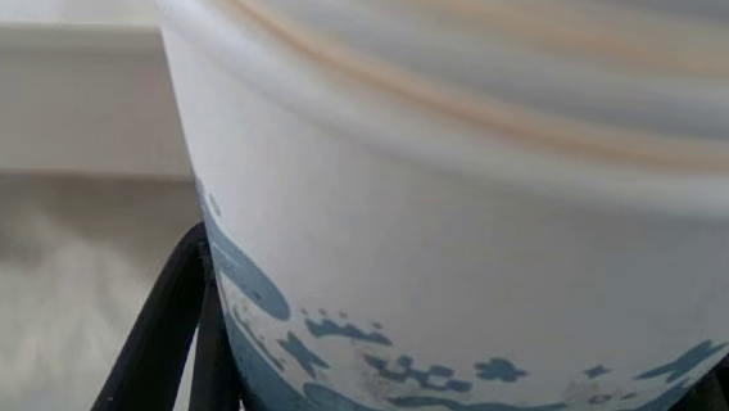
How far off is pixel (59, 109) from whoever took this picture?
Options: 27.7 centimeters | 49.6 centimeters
49.6 centimeters
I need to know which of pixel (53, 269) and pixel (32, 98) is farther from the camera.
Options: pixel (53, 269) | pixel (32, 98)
pixel (53, 269)
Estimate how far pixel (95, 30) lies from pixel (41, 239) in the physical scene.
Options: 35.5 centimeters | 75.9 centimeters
35.5 centimeters
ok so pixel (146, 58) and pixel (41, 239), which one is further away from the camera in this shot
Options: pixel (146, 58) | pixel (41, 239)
pixel (41, 239)
